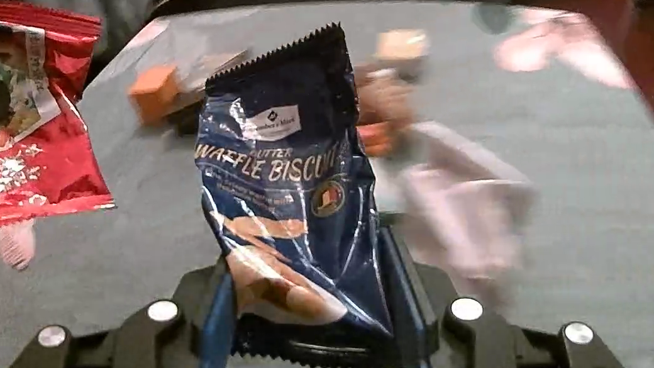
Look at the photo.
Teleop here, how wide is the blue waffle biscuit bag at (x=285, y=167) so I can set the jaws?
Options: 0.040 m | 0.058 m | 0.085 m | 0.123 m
0.058 m
